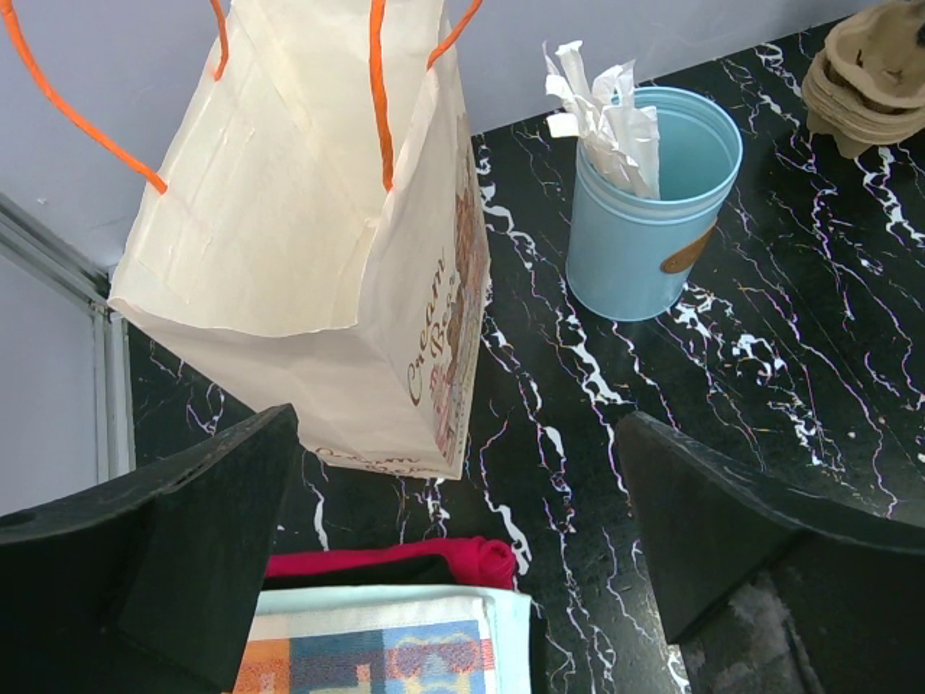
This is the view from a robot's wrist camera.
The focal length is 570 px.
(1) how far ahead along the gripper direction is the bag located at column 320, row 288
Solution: 23.7 centimetres.
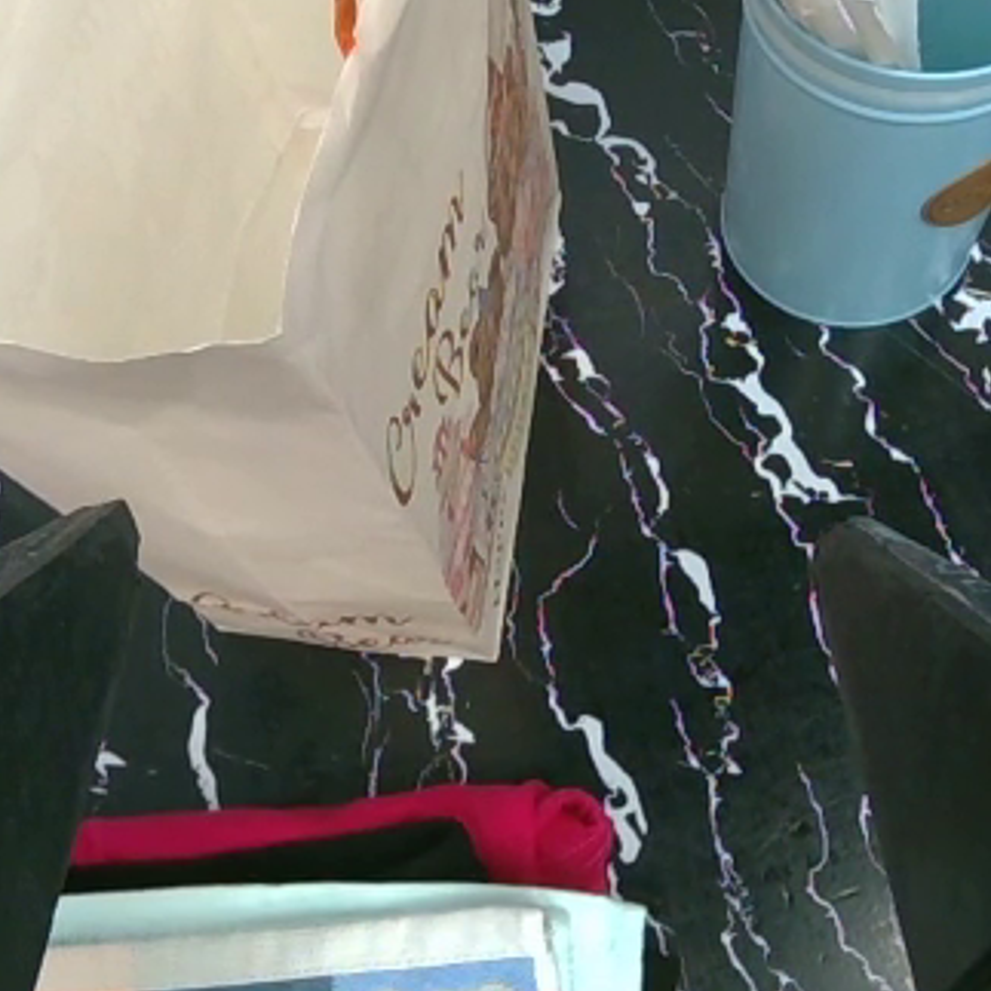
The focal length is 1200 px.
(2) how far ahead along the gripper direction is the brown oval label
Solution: 24.0 centimetres.
